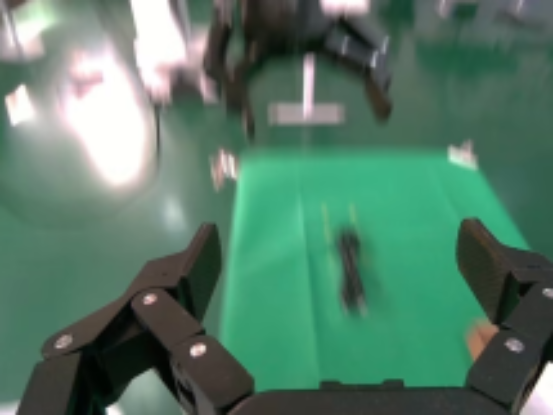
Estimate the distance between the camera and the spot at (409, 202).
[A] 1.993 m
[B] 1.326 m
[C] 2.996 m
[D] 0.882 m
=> D
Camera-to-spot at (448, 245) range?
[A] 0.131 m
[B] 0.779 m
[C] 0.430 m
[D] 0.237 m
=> B
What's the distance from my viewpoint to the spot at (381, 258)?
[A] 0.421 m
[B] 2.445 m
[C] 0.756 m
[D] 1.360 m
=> C
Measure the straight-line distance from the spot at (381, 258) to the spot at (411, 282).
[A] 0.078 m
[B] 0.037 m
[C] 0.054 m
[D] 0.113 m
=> A
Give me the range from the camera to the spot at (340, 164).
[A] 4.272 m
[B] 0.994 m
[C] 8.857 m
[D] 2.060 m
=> B
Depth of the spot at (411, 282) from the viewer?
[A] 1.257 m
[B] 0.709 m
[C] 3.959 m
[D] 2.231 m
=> B
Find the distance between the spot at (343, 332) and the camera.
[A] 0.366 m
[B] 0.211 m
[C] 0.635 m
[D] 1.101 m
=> C
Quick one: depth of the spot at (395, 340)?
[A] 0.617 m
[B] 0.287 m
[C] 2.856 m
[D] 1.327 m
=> A
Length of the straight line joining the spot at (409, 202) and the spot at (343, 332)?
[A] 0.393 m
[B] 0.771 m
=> A
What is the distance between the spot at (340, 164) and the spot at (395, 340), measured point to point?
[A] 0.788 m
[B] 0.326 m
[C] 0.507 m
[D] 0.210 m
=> C
